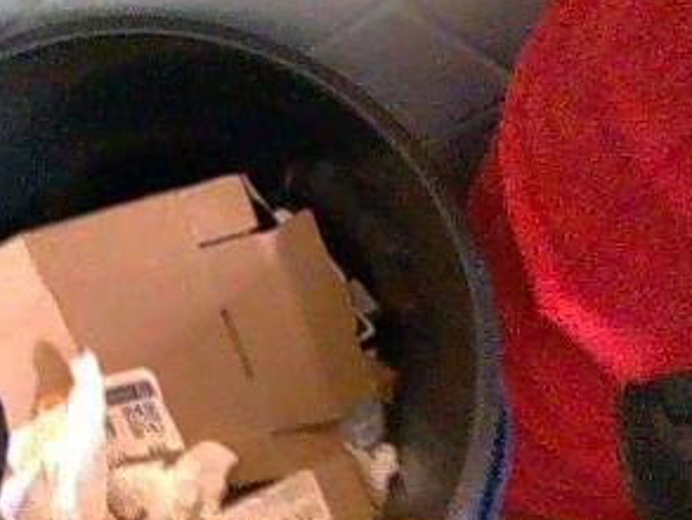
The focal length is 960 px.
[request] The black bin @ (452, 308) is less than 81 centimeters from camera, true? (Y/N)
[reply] Y
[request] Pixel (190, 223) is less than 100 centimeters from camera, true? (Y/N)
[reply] Y
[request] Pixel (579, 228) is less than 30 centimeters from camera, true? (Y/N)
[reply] N
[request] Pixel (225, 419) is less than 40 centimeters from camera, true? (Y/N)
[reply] N
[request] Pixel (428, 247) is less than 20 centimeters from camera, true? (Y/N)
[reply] N
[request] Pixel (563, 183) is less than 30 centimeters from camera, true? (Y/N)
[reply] N
